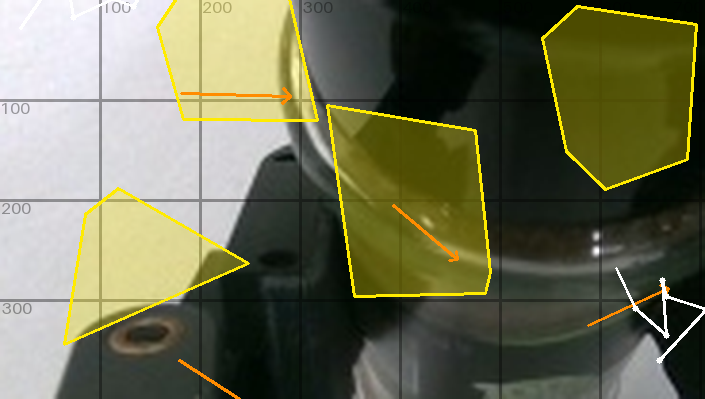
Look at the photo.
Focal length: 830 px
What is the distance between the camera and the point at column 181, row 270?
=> around 5.8 in
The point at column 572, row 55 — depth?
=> around 1.7 in
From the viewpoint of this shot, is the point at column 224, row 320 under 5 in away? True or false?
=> true
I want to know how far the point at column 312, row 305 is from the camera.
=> around 2.7 in
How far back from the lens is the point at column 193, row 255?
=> around 5.9 in
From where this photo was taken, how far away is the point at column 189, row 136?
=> around 6.4 in
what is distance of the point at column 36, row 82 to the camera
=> around 6.8 in
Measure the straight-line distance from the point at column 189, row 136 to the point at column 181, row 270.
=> around 1.1 in
